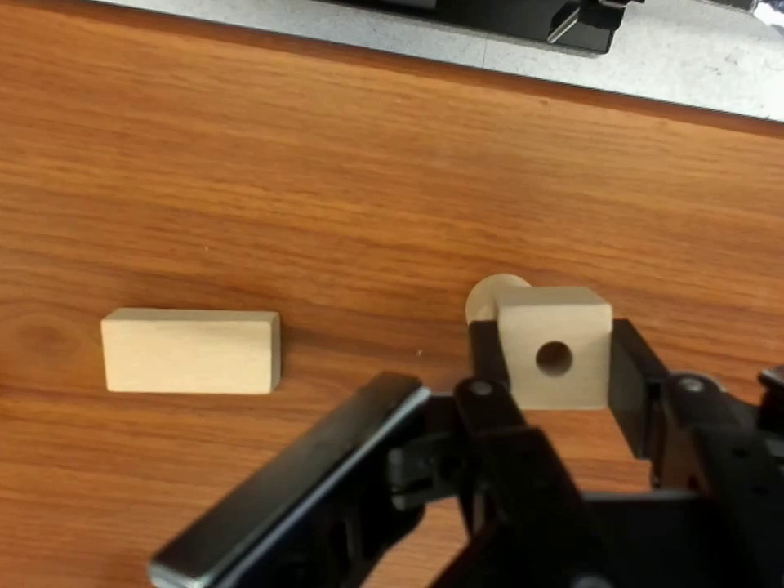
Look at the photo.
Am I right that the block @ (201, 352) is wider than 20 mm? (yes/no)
Yes
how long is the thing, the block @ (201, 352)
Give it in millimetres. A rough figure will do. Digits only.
62
